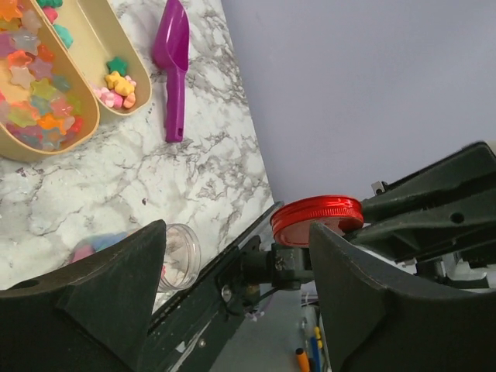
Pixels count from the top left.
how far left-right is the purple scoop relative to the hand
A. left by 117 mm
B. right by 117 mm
A
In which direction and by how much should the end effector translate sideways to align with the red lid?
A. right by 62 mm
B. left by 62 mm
A
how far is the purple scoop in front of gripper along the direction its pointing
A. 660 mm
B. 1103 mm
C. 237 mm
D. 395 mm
D
